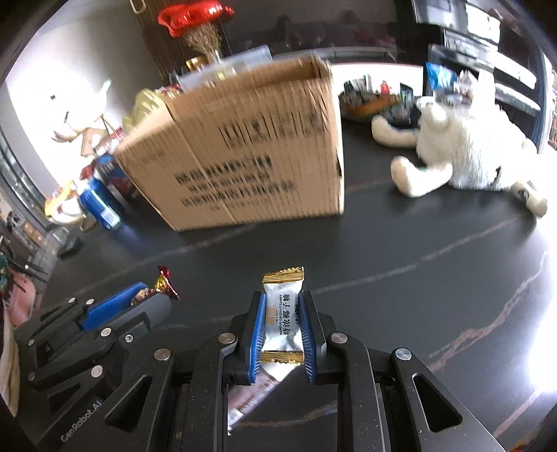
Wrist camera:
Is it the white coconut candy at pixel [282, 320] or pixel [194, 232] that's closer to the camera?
white coconut candy at pixel [282, 320]
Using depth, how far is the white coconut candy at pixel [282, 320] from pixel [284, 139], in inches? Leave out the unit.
5.3
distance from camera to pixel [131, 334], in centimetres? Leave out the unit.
8.8
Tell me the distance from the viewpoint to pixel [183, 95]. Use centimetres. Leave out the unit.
24.0
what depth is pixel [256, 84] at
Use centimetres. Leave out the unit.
23.3
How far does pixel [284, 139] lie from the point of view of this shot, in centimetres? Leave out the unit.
16.1
